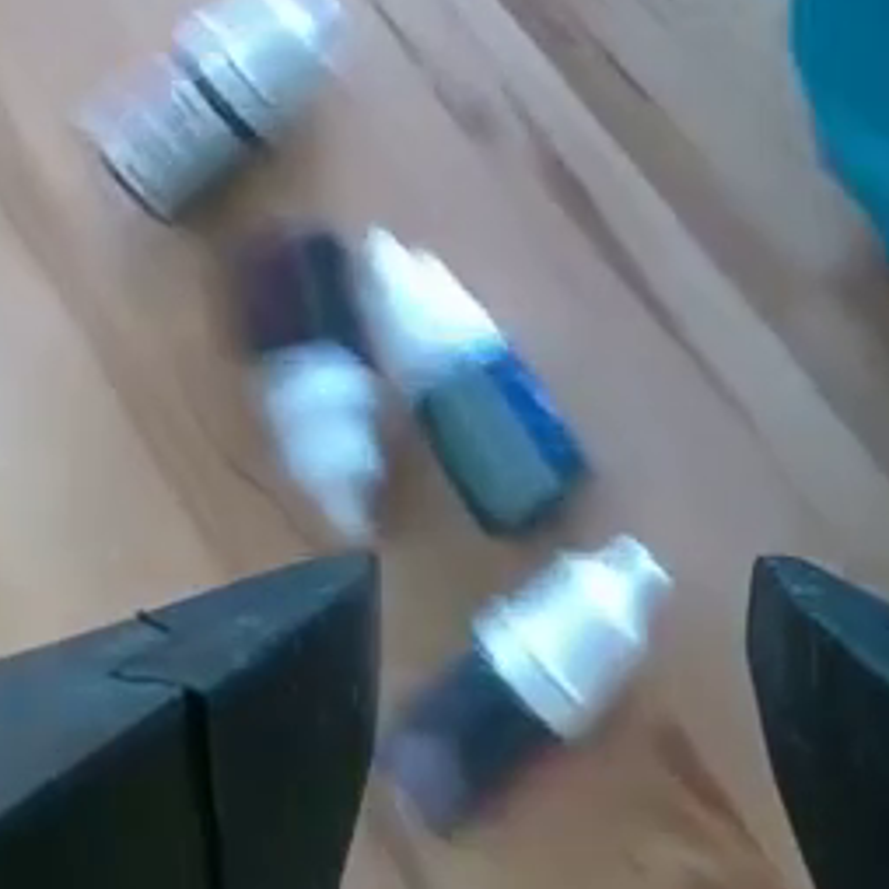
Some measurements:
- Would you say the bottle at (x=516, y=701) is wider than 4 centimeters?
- no
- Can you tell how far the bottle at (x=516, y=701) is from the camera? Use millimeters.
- 155 millimeters
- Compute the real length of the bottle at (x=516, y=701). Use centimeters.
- 4.9 centimeters
